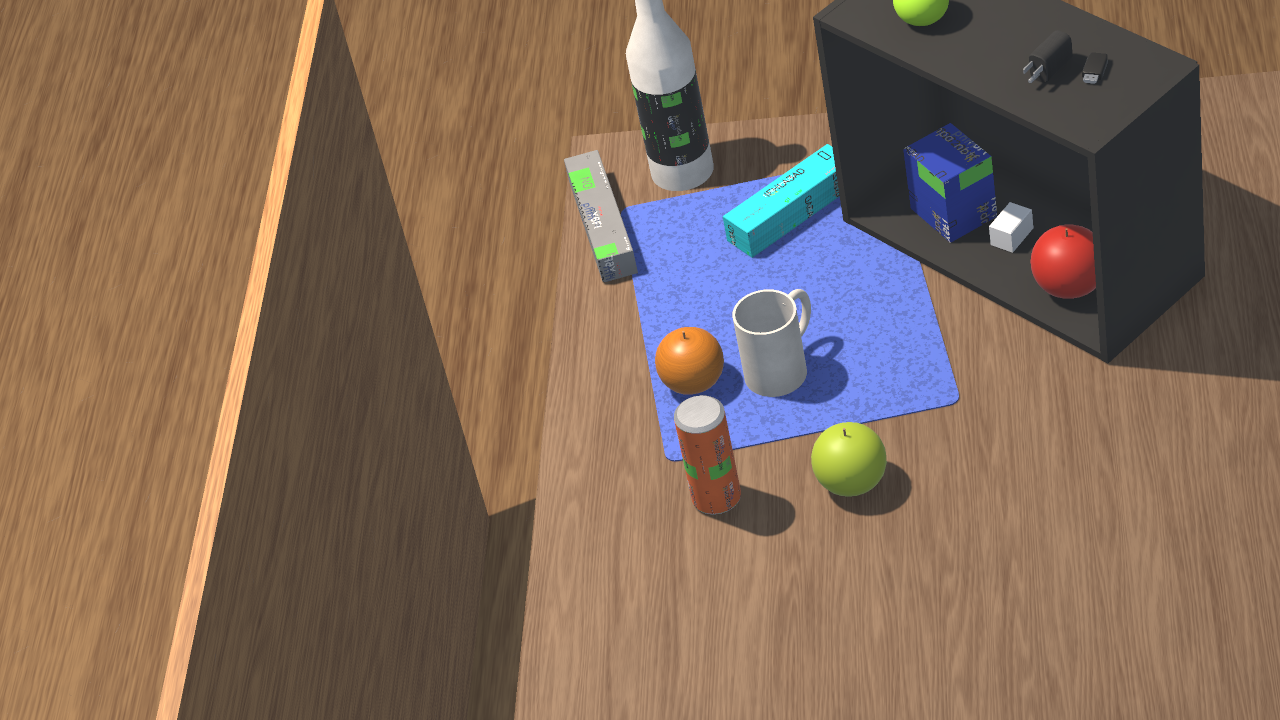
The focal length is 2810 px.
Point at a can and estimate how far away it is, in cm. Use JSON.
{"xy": [707, 454], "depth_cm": 289.4}
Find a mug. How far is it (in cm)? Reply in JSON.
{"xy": [772, 340], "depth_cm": 300.9}
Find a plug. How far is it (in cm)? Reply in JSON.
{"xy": [1094, 67], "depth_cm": 289.4}
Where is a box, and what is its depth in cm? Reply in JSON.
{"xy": [600, 216], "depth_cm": 326.9}
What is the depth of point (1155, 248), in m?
2.987
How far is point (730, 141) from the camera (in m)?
3.387
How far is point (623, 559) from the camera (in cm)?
294.0
